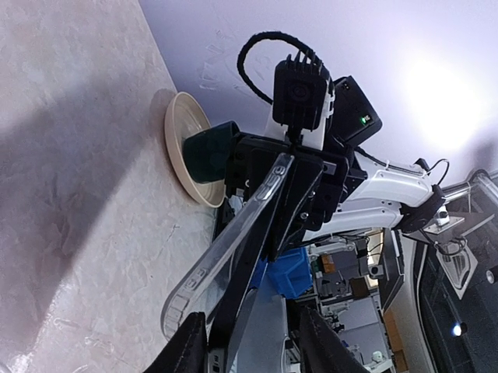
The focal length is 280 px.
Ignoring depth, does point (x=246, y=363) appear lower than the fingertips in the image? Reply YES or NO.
YES.
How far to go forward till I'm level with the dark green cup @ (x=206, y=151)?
0.333m.
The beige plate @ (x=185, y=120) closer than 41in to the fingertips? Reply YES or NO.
YES.
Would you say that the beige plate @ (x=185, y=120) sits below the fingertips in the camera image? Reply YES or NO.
NO.
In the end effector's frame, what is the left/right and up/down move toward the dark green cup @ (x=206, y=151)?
0.065m left, then 0.045m down.
